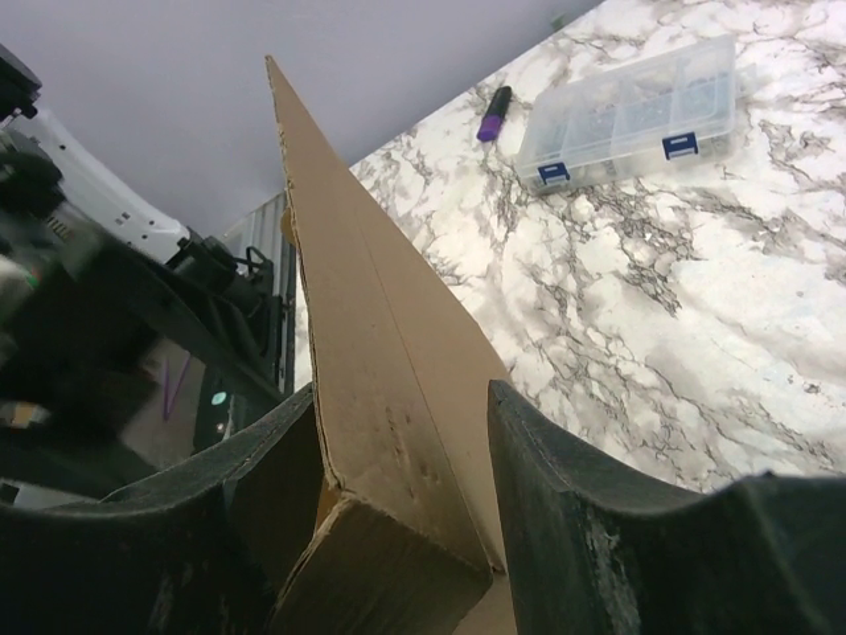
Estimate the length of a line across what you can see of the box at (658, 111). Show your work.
True size ≈ 19.9 cm
Edge pixels: (523, 141), (734, 95)
Size in the image = sqrt((734 - 523)^2 + (141 - 95)^2) = 216 px
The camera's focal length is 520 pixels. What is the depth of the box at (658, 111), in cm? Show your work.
Depth = focal length * true size / size in the image = 520 * 19.9 / 216 = 47.9 cm
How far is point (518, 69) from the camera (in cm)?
75.7
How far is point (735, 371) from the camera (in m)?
0.351
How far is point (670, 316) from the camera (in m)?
0.400
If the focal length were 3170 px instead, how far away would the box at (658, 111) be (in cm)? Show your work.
Depth = focal length * true size / size in the image = 3170 * 19.9 / 216 = 292.1 cm
